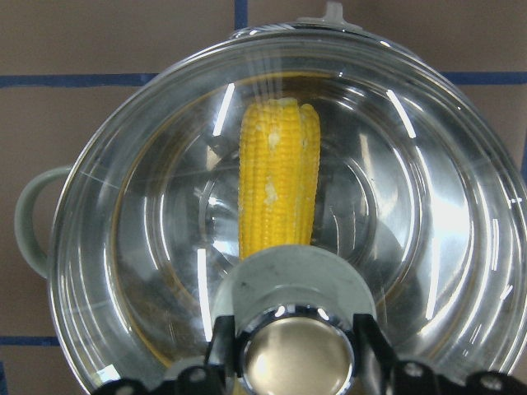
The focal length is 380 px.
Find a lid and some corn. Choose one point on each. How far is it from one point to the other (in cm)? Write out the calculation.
Lid: at (422, 197), depth ≈ 27.2 cm
Corn: at (281, 131), depth ≈ 22.4 cm
Difference in the image plane ≈ 10.9 cm
Depth difference = 27.2 − 22.4 = 4.8 cm
Straight-line distance = √(difference in the image plane² + depth difference²) = √(10.9² + 4.8²) = 11.9 cm
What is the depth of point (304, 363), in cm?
13.6
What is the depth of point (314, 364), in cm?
13.6
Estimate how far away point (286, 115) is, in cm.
22.4
